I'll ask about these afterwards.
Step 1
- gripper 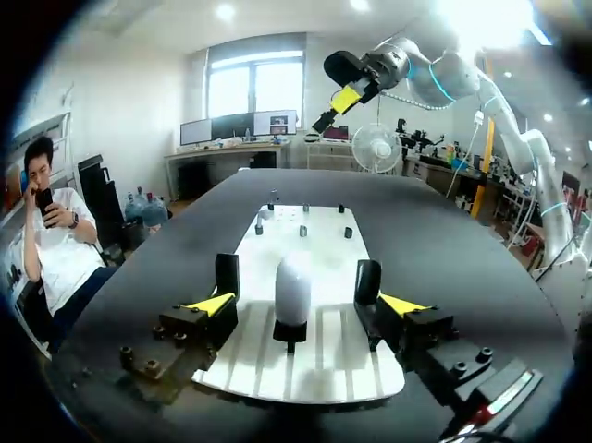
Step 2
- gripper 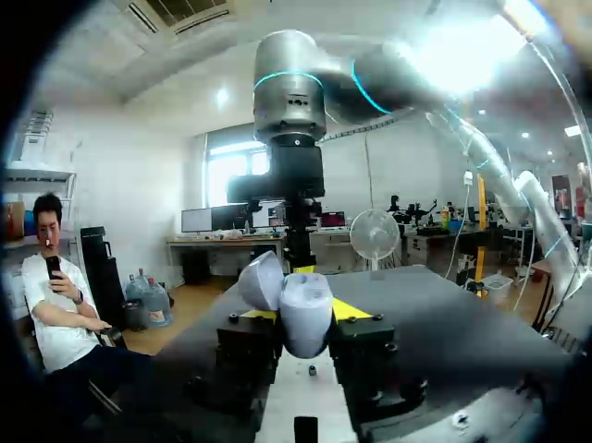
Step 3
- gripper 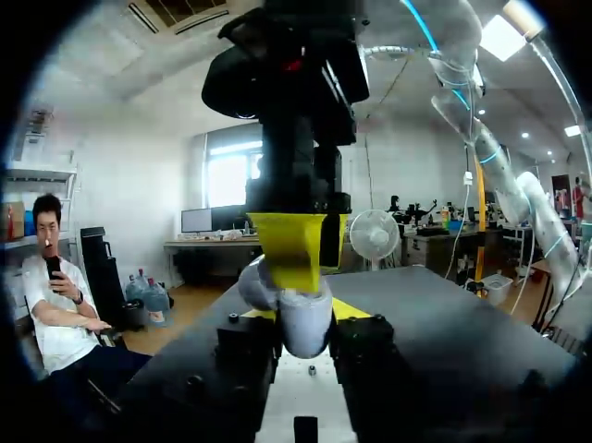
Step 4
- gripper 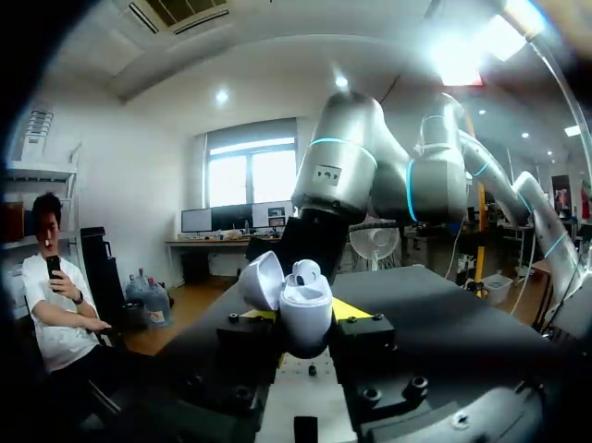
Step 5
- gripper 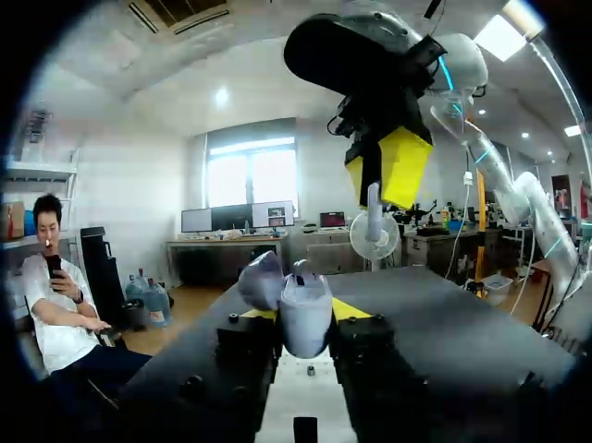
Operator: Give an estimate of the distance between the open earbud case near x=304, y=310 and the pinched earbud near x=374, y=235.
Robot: The open earbud case near x=304, y=310 and the pinched earbud near x=374, y=235 sit about 0.054 m from each other.
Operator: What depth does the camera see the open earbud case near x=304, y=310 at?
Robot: In camera coordinates, the open earbud case near x=304, y=310 has a depth of 0.078 m.
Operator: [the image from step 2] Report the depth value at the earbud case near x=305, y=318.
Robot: From the look of it, the earbud case near x=305, y=318 is 0.083 m from the camera.
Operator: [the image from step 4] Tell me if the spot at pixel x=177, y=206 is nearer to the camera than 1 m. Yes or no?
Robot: no
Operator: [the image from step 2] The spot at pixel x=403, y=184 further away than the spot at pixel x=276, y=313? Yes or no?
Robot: yes
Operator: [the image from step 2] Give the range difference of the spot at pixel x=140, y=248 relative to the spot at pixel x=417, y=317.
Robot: Subtracting the depth of the spot at pixel x=417, y=317 from that of the spot at pixel x=140, y=248 gives 1.508 m.
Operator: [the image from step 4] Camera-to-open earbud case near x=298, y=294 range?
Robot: From where the picture was taken, the open earbud case near x=298, y=294 is about 0.087 m away.
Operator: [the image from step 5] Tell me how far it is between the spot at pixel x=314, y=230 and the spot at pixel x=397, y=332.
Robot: The estimated distance from the spot at pixel x=397, y=332 to the spot at pixel x=314, y=230 is 2.012 m.
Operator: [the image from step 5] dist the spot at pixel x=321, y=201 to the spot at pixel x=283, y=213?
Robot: Taking depth into account, the spot at pixel x=321, y=201 and the spot at pixel x=283, y=213 are 0.589 m apart.
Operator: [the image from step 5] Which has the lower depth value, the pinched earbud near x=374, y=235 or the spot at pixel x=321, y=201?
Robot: The nearer to the camera, of the pinched earbud near x=374, y=235 and the spot at pixel x=321, y=201, is the pinched earbud near x=374, y=235.
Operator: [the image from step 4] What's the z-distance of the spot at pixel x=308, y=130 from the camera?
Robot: The z-distance from the camera to the spot at pixel x=308, y=130 is 2.795 m.
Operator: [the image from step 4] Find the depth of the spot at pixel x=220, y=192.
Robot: The distance between the camera and the spot at pixel x=220, y=192 comes out to 3.067 m.
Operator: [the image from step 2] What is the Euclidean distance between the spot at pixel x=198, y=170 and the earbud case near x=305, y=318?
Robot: The real-world distance between the spot at pixel x=198, y=170 and the earbud case near x=305, y=318 is approximately 3.553 m.
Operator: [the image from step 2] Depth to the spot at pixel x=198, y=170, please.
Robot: Along the camera's viewing axis, the spot at pixel x=198, y=170 is 2.937 m out.
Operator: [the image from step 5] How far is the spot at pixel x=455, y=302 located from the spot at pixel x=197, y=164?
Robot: The distance of the spot at pixel x=455, y=302 from the spot at pixel x=197, y=164 is about 3.656 m.
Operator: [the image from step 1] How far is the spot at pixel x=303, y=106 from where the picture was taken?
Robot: The photo places the spot at pixel x=303, y=106 at a depth of 2.393 m.
